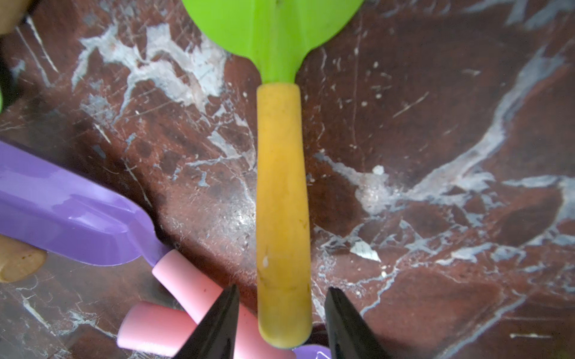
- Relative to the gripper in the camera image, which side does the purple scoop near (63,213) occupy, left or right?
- Left
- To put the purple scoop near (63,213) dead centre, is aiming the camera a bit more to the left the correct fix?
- Yes
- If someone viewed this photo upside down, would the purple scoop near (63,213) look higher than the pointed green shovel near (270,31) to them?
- Yes
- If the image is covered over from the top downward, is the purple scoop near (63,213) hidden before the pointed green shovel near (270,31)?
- No
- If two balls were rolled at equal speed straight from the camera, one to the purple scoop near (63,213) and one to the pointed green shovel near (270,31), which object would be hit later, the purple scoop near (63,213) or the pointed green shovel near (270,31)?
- The purple scoop
